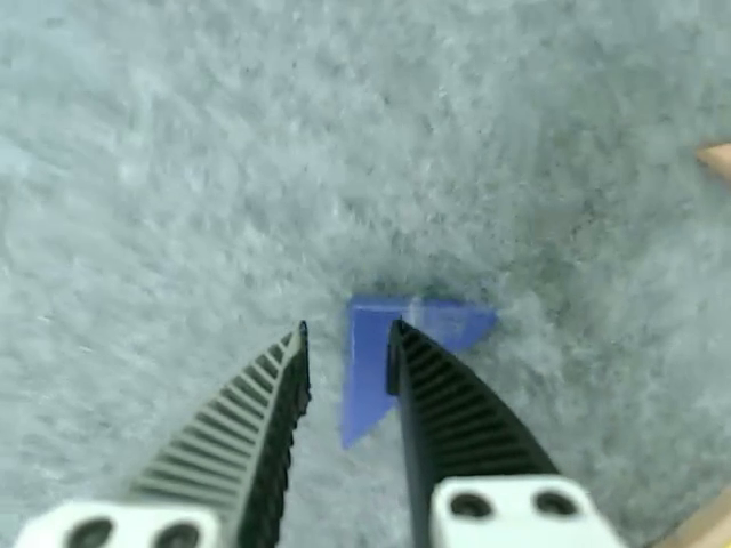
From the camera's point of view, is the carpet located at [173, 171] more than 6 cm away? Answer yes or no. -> Yes.
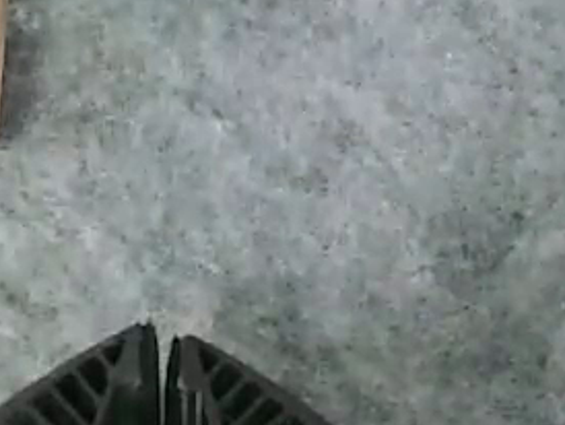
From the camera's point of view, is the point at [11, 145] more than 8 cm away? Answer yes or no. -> Yes.
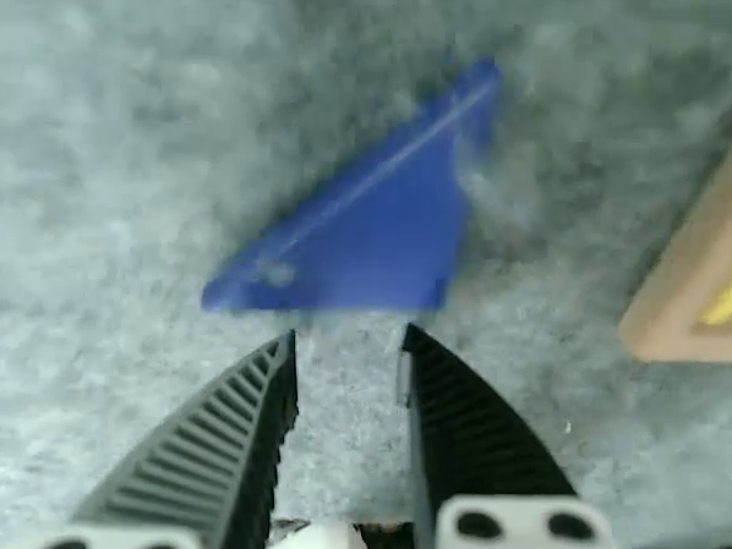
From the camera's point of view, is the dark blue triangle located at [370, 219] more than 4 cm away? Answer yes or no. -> Yes.
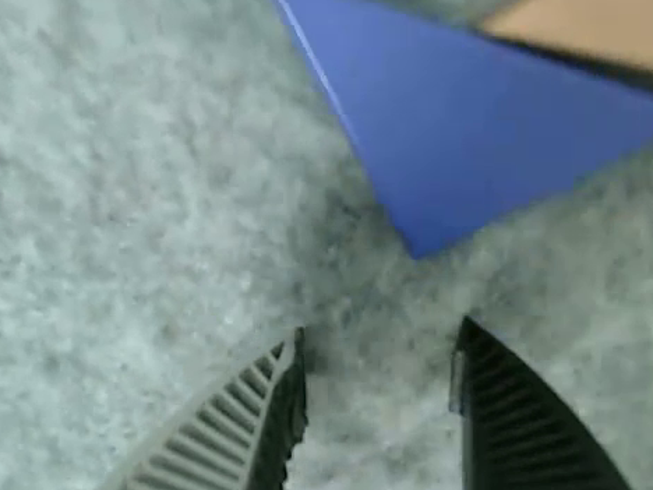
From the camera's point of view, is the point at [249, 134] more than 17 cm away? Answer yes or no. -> No.
